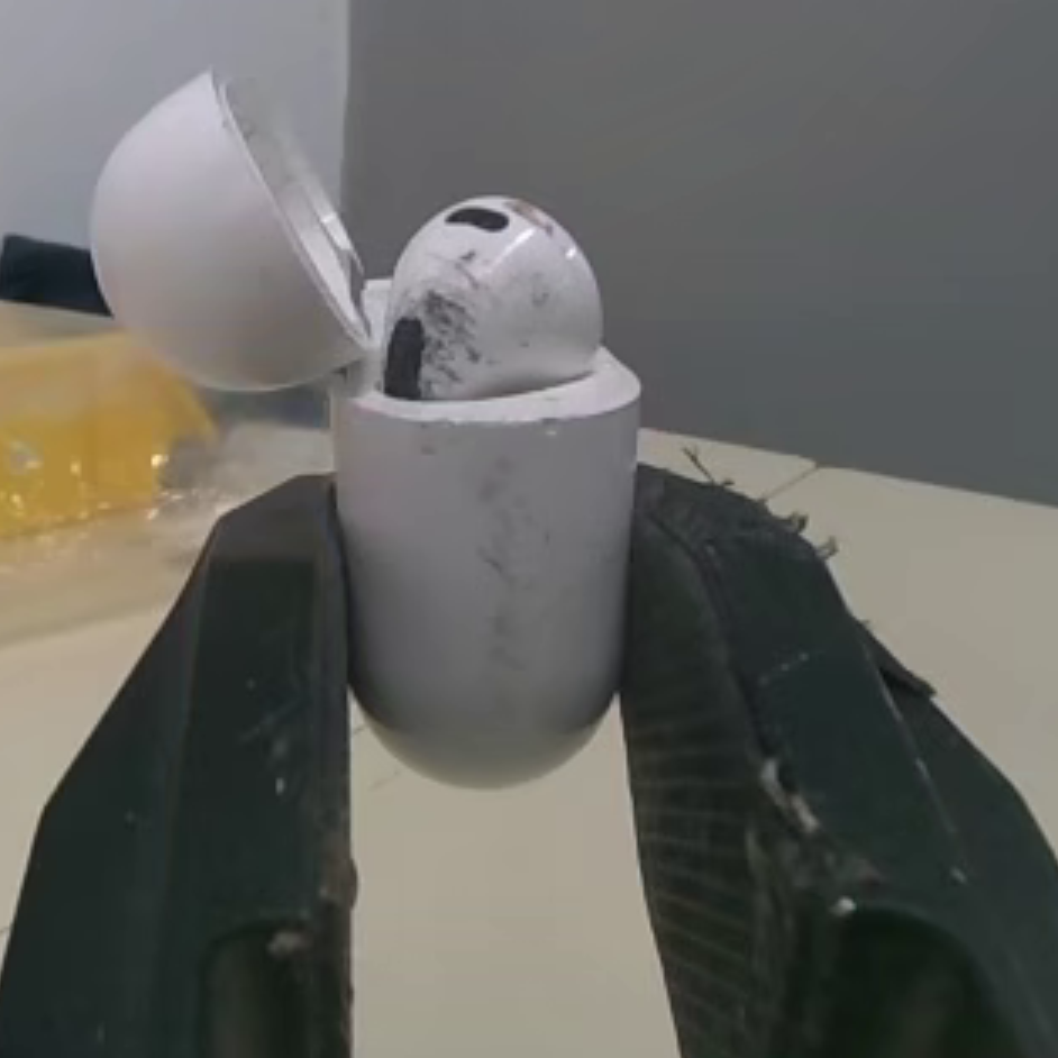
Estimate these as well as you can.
[request] What is the camera-relative position of the seated bud, in centimeters, with the axes x right, y down, z forward?
[reply] (0.6, -0.6, 8.2)
[request] What is the 3D position of the lid relative to the camera, given as x, y, z in centimeters with axes x right, y down, z forward?
[reply] (-0.9, -1.1, 8.0)
